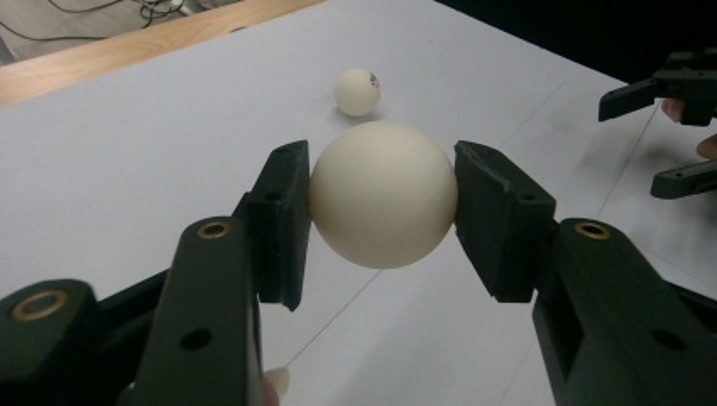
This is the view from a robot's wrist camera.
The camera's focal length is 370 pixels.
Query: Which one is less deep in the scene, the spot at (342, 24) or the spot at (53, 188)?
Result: The spot at (53, 188).
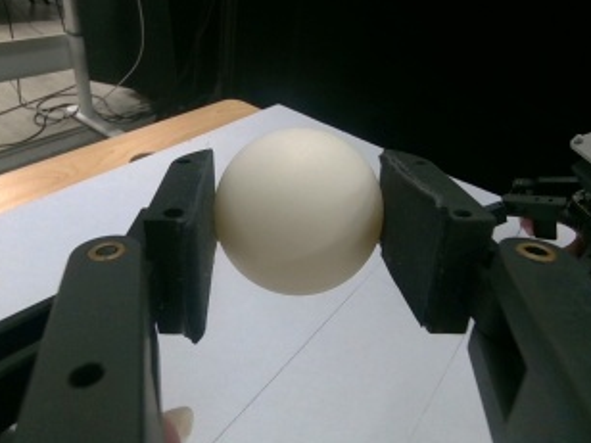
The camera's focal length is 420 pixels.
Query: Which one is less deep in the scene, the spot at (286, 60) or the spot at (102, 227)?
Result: The spot at (102, 227).
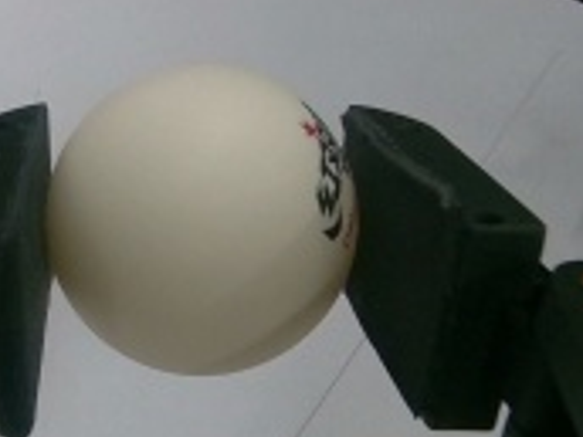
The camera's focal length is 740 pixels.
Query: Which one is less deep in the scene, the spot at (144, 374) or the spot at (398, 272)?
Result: The spot at (398, 272).
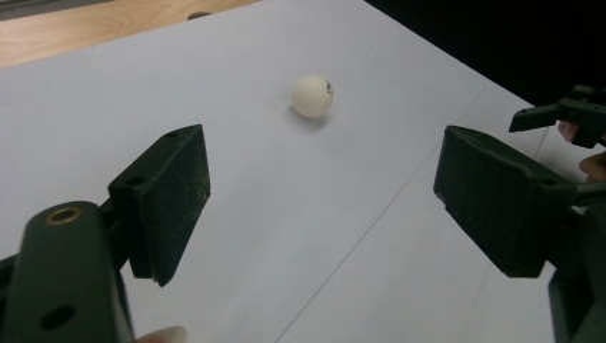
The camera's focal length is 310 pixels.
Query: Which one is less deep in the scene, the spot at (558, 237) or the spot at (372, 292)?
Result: The spot at (558, 237).
